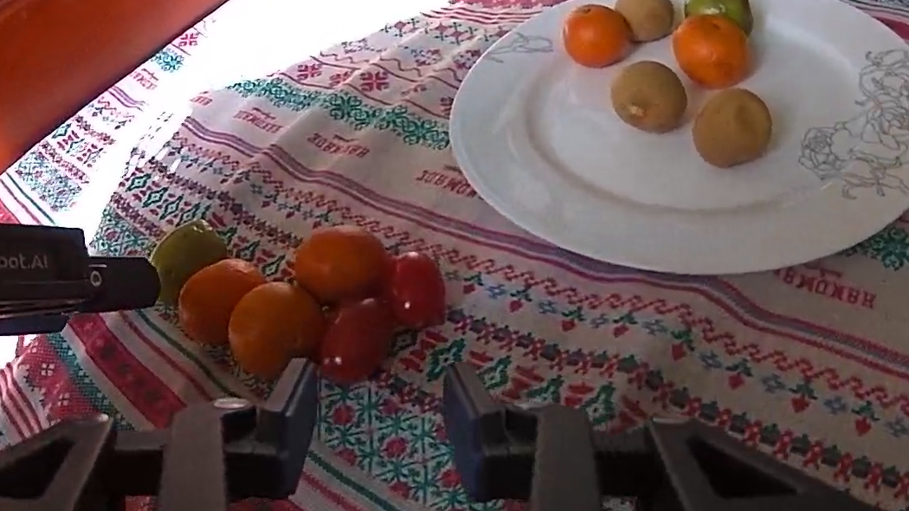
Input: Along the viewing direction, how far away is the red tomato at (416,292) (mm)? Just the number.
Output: 199
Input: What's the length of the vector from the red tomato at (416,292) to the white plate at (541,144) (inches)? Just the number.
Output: 3.3
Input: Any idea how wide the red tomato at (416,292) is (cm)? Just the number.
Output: 1.8
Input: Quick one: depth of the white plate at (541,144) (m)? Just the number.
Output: 0.243
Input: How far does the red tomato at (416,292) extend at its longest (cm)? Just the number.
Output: 2.5
